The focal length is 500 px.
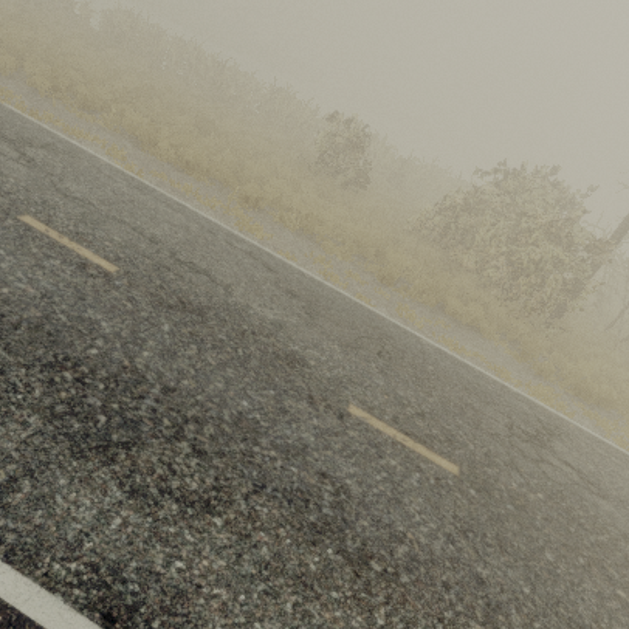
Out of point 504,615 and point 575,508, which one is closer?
point 504,615

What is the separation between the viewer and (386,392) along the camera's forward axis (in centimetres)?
683

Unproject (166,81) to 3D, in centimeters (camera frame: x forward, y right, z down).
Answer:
(1911, -572, -893)

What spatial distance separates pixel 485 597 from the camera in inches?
179

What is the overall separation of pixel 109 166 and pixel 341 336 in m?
5.83

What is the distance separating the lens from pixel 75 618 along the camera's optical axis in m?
3.02

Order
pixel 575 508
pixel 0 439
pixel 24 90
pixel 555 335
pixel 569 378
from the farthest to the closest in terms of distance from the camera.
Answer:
pixel 555 335, pixel 24 90, pixel 569 378, pixel 575 508, pixel 0 439

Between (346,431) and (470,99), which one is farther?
(470,99)

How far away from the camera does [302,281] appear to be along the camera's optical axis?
29.6ft

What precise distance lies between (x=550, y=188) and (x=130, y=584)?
48.8ft

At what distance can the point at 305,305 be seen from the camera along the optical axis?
26.6ft

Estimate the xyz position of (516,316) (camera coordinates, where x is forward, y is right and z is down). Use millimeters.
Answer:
(12406, 4933, 78)

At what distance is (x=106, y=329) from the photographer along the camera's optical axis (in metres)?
5.33

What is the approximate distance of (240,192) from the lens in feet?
40.6

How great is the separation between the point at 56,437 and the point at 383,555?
3.03 metres

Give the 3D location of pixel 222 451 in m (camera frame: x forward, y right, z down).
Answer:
(4.62, -0.88, 1.30)

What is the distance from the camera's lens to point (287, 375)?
6098 mm

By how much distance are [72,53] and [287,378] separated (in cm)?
1557

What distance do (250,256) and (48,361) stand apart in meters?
4.72

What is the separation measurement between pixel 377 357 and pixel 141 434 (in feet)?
13.6

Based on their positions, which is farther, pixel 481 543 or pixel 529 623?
pixel 481 543

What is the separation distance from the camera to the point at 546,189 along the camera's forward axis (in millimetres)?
14610

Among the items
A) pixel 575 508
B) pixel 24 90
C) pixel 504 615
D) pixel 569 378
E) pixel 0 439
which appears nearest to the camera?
pixel 0 439
